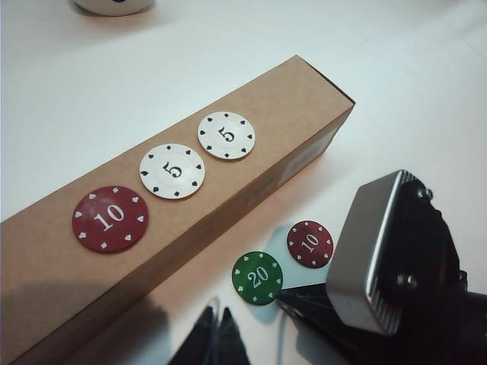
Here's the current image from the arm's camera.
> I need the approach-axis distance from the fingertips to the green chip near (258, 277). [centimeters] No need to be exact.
roughly 13 centimeters
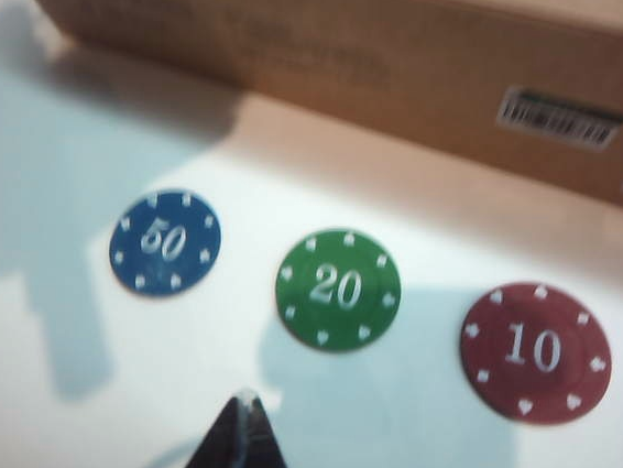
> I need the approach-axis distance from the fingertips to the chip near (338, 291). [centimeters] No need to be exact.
roughly 6 centimeters
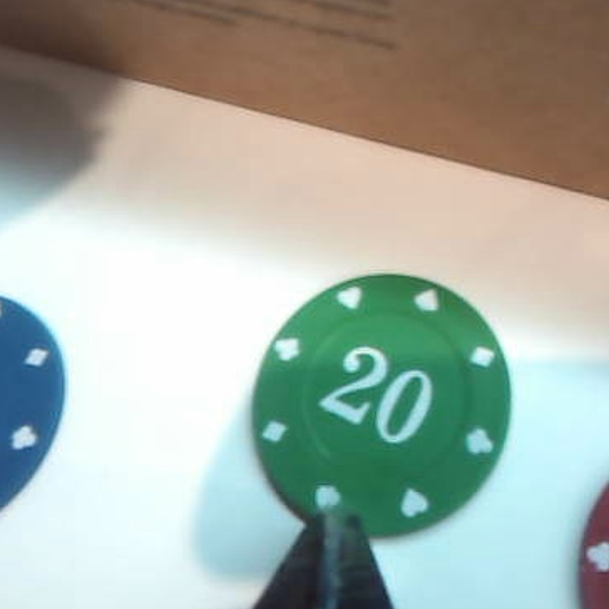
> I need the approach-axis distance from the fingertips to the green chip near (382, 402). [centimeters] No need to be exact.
roughly 2 centimeters
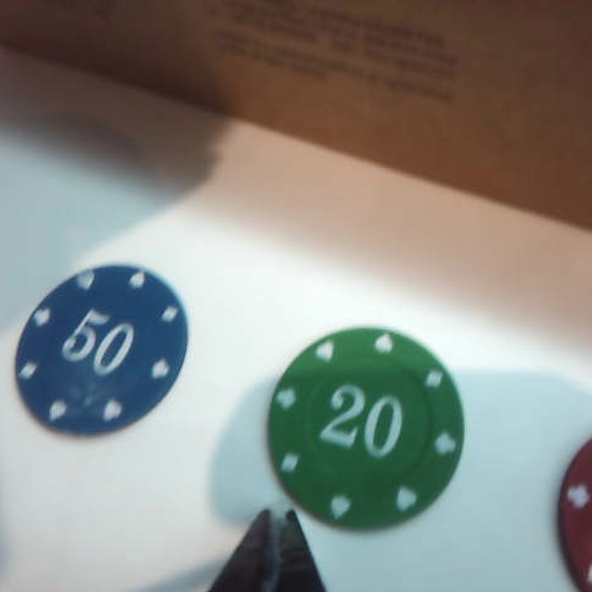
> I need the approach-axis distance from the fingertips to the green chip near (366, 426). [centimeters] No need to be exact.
roughly 2 centimeters
